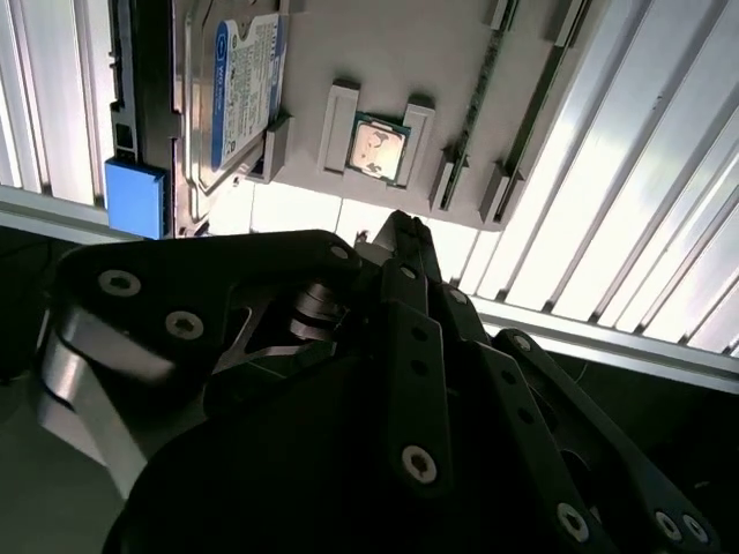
gripper aperture needed for the small chip?
3.3 centimeters.
What's the end-to-end length of the grey holder block at (x=344, y=92)?
5.6 centimeters.
The grey holder block at (x=344, y=92) from the small chip at (x=378, y=149), distance?
4.0 centimeters.
In this image, is the grey holder block at (x=344, y=92) narrower than 0.78 centimeters?
No.
